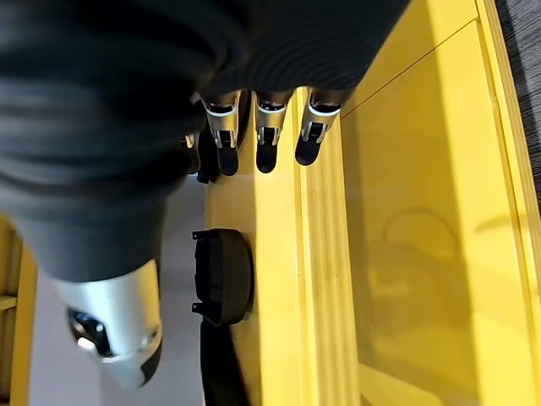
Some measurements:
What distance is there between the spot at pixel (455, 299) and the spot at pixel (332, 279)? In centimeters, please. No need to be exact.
About 31 cm.
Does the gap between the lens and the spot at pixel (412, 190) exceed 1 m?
No.
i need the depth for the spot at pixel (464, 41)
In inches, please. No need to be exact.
About 16 in.
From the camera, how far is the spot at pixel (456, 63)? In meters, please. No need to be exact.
About 0.42 m.
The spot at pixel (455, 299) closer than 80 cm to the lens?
Yes.
